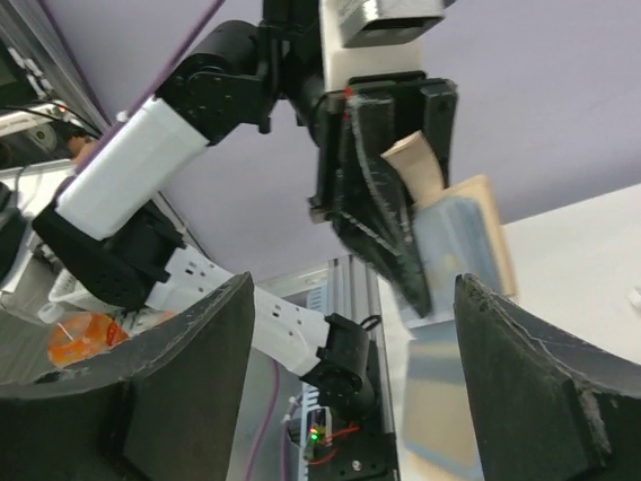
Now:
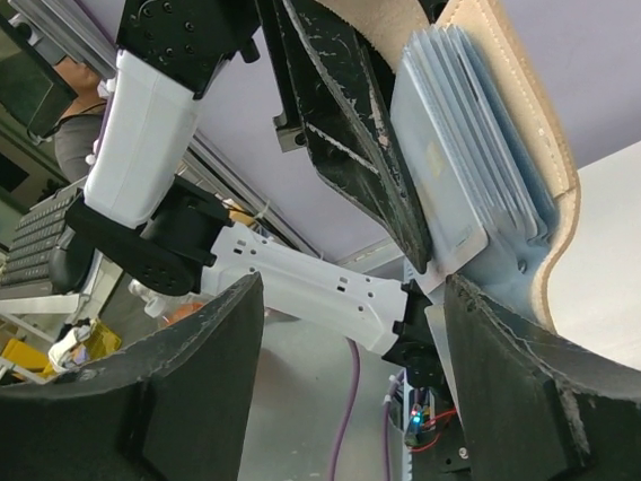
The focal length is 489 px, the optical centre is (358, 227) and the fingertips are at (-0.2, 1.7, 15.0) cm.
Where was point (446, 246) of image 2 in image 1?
[444, 308]
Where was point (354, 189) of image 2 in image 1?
[370, 257]
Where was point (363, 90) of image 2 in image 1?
[398, 207]
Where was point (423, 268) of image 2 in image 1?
[424, 315]
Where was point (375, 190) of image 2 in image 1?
[386, 261]
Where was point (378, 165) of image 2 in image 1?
[401, 252]
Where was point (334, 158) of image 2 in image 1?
[353, 233]
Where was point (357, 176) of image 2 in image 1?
[370, 248]
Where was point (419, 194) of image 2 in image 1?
[426, 274]
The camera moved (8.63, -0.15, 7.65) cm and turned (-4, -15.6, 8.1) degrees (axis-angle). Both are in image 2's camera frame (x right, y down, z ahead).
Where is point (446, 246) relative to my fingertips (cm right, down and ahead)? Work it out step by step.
Match in image 1: (444, 308)
Lens distortion: small
Without the rotation = (444, 308) rotated by (4, 15.6, -8.1) degrees = (600, 255)
Parallax in x = 600 - 446 = 154 px
Pixels from centre = 600 - 358 = 242 px
Depth = (focal length × move right - pixels from centre × move ahead) / parallax = (489 × 8.63 - 242 × 7.65) / 154 = (4220.07 - 1851.3) / 154 = 2368.77 / 154 = 15.4 cm
Right of the camera = (x - centre x) × depth / focal length = (446 - 358) × 15.4 / 489 = 2.8 cm
Down from the camera = (y - centre y) × depth / focal length = (246 - 227) × 15.4 / 489 = 0.6 cm
Offset = (right, down, depth) - fingertips = (2.8, 0.6, 15.4) - (-0.2, 1.7, 15.0) = (3.0, -1.1, 0.4) cm
Would closing now pinch that exact spot? maybe
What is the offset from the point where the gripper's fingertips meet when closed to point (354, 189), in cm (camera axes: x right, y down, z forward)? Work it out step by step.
Match in image 1: (370, 257)
Lens distortion: small
Without the rotation = (370, 257) rotated by (4, 15.6, -8.1) degrees = (509, 211)
Parallax in x = 509 - 354 = 155 px
Pixels from centre = 509 - 358 = 151 px
Depth = (focal length × move right - pixels from centre × move ahead) / parallax = (489 × 8.63 - 151 × 7.65) / 155 = (4220.07 - 1155.15) / 155 = 3064.92 / 155 = 19.8 cm
Right of the camera = (x - centre x) × depth / focal length = (354 - 358) × 19.8 / 489 = -0.2 cm
Down from the camera = (y - centre y) × depth / focal length = (189 - 227) × 19.8 / 489 = -1.5 cm
Offset = (right, down, depth) - fingertips = (-0.2, -1.5, 19.8) - (-0.2, 1.7, 15.0) = (0.0, -3.2, 4.8) cm
Would closing now pinch that exact spot? no
